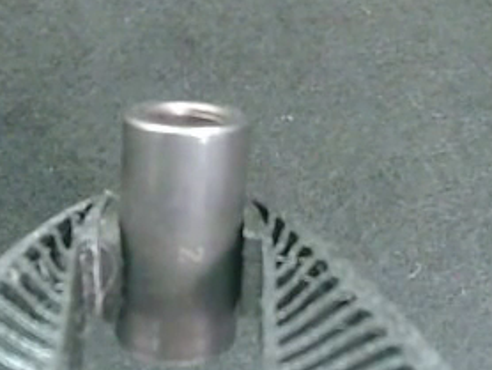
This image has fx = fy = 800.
> Depth estimate for the dark cylindrical metal sleeve, please.
(A) 27 millimeters (B) 56 millimeters (C) 116 millimeters
(C) 116 millimeters
> need width of the dark cylindrical metal sleeve
18 millimeters
> length the dark cylindrical metal sleeve please
(A) 23 millimeters (B) 65 millimeters (C) 39 millimeters
(C) 39 millimeters
